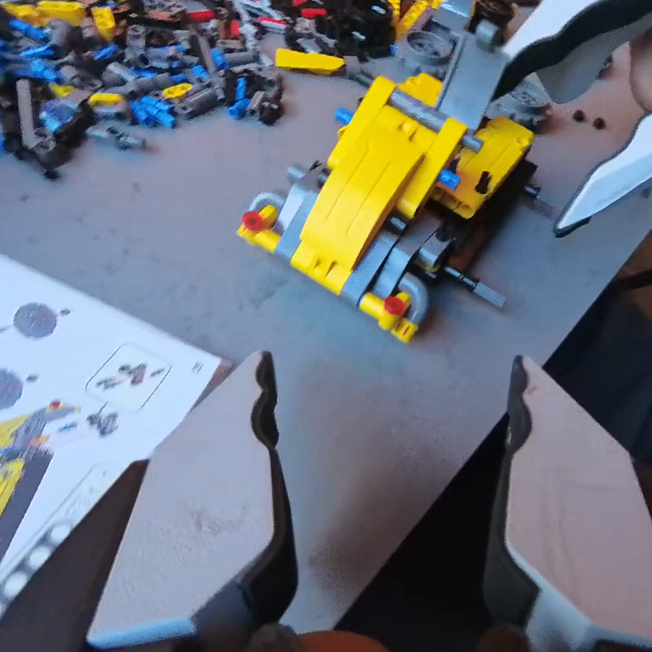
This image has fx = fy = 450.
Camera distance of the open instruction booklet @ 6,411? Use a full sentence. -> The open instruction booklet @ 6,411 appears at a camera distance of 16.2 centimeters.
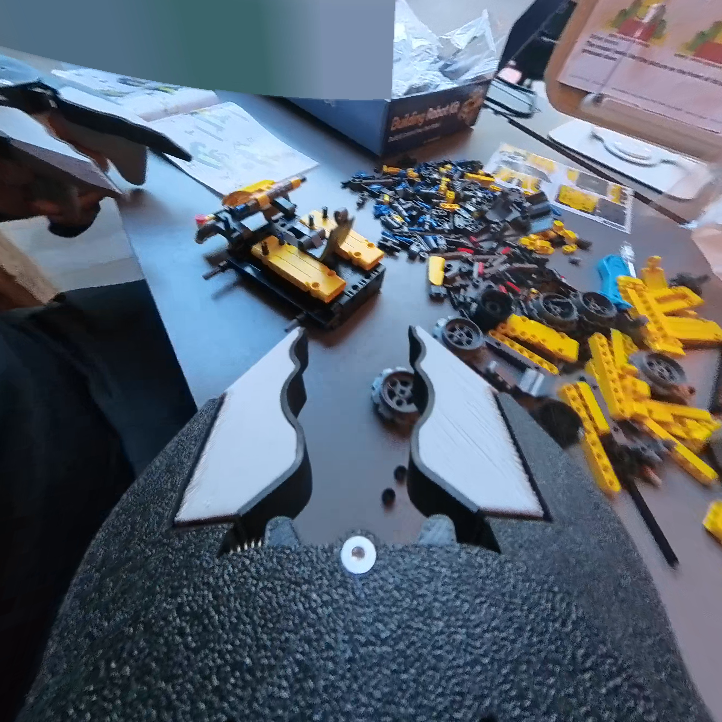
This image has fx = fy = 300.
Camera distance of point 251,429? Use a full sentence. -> Point 251,429 appears at a camera distance of 8.1 centimeters.
